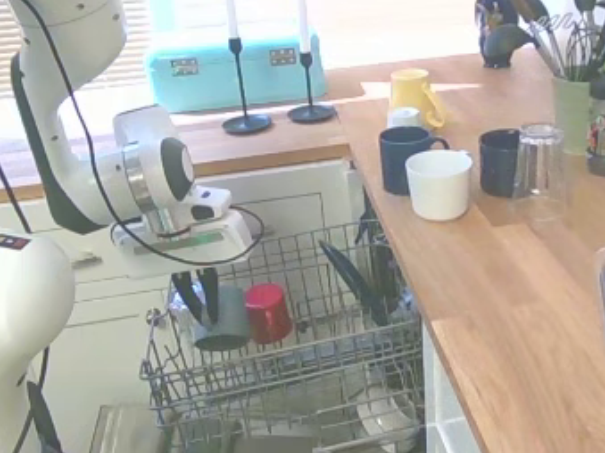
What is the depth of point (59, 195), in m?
0.86
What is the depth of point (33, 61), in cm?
75.8
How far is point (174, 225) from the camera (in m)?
1.01
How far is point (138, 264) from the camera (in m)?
1.06
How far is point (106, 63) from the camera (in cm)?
77.3
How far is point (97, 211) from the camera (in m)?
0.88
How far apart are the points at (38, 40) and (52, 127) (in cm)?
11.8
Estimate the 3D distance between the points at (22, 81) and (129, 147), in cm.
16.4
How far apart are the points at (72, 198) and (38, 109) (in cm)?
13.0
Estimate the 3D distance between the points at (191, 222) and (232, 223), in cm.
5.9
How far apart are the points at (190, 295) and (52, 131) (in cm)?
36.4
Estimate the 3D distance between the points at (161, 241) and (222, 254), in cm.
9.3
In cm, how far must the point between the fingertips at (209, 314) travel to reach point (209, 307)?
2.4
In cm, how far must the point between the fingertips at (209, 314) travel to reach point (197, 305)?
2.9
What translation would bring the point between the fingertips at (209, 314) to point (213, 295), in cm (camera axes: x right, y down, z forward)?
1.0, -3.4, -1.6
